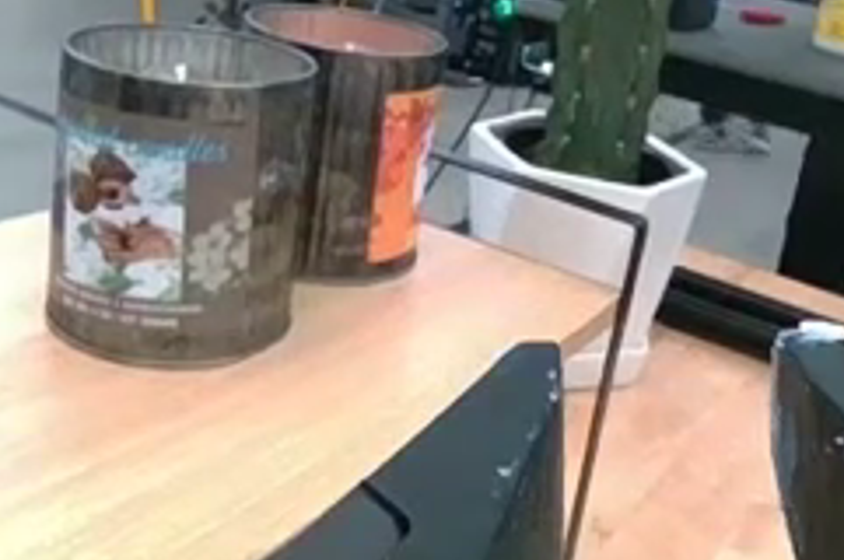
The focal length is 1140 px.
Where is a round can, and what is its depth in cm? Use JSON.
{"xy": [183, 99], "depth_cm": 31.4}
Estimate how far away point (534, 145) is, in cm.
72.2
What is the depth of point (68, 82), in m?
0.32
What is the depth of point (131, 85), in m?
0.31
